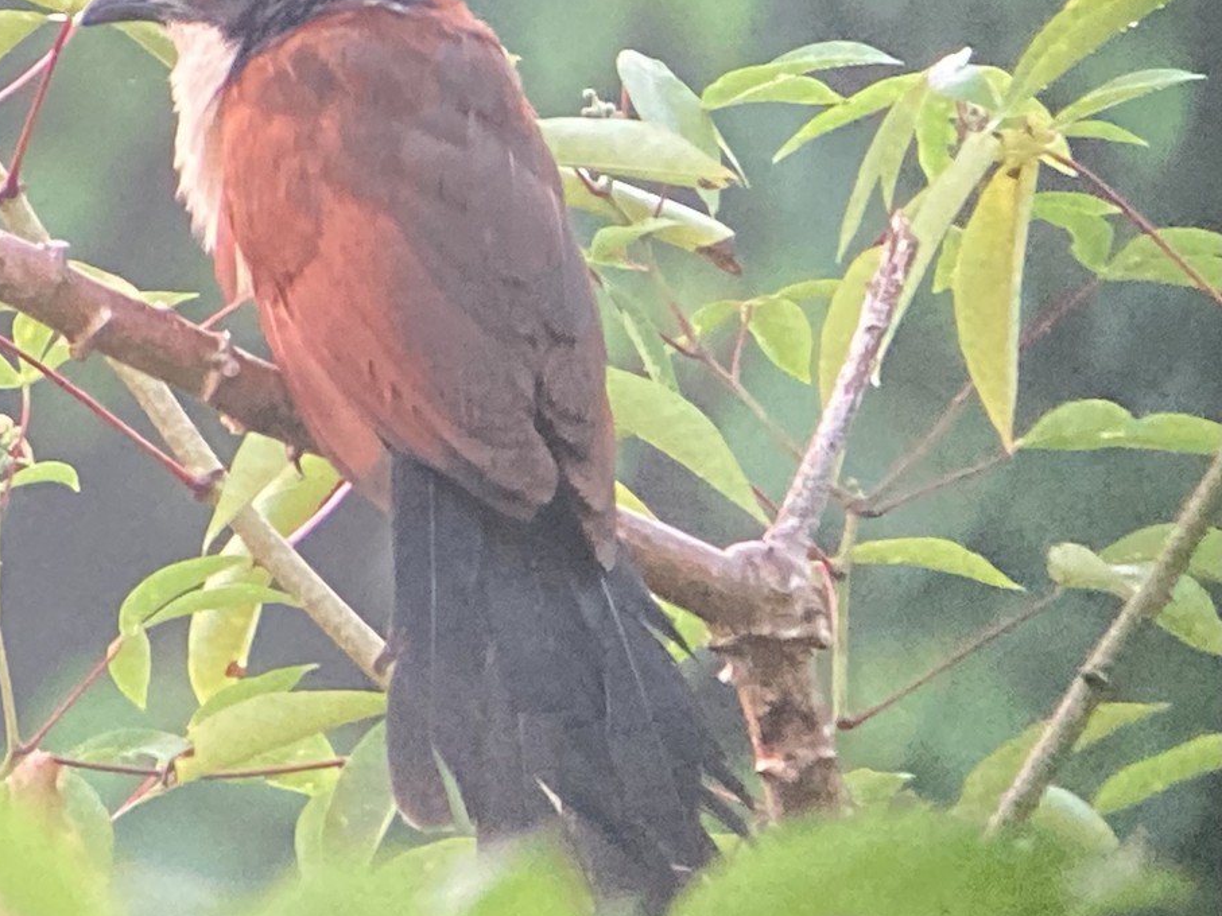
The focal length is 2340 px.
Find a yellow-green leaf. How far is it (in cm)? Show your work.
Pixel: (994, 292)
Opposite edges: (1001, 173), (1004, 447)
Size in pixels = sqrt((1004 - 1001)^2 + (447 - 173)^2) = 274 px
True size: about 8.6 cm
Depth = focal length * true size / size in pixels = 2340 * 8.6 / 274 = 73.4 cm
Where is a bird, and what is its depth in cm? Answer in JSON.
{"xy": [437, 385], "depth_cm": 76.3}
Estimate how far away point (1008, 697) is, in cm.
98.7
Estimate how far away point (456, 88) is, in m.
0.846
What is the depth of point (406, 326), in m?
0.776
